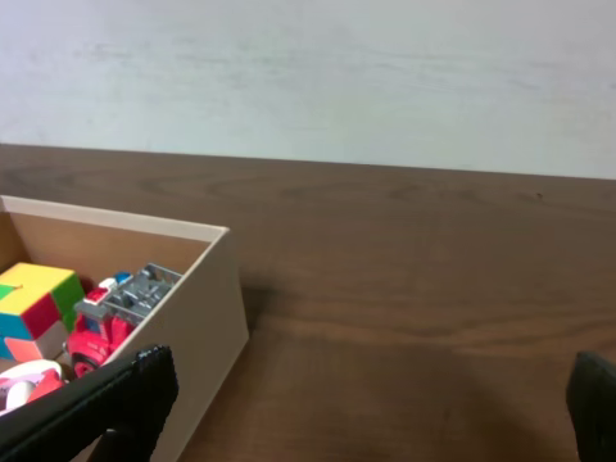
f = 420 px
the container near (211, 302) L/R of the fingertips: left
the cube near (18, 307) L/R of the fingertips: left
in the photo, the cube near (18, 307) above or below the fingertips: above
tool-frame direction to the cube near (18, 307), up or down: down
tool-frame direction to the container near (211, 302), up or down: down
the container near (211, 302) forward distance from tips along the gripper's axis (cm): 14.2
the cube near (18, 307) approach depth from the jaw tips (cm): 15.4
